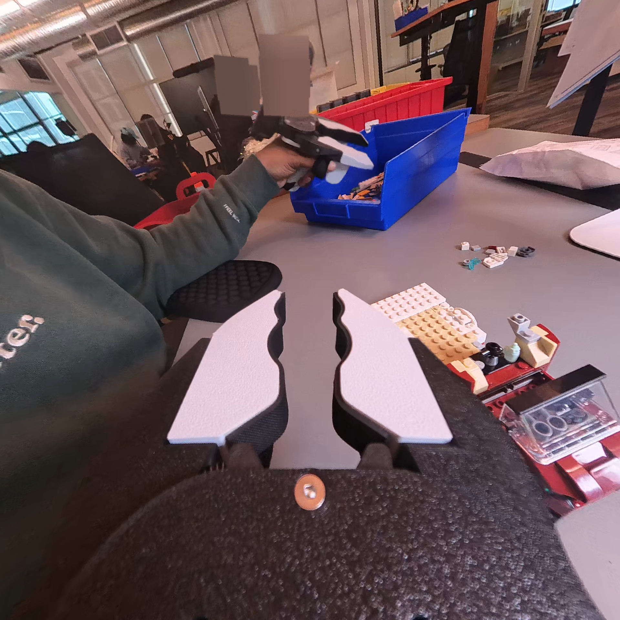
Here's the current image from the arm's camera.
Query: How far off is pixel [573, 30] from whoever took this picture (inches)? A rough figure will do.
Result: The camera sees pixel [573, 30] at a depth of 10 inches.
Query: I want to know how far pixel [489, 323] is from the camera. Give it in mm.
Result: Seen from the camera, pixel [489, 323] lies at a depth of 239 millimetres.
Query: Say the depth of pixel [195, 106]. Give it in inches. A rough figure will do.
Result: Pixel [195, 106] sits 166 inches from the camera.
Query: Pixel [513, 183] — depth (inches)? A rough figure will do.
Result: The camera is separated from pixel [513, 183] by 17 inches.
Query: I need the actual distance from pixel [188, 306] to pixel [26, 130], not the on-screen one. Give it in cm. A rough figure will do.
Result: Taking depth into account, pixel [188, 306] and pixel [26, 130] are 752 centimetres apart.
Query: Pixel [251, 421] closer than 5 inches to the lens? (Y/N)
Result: Y
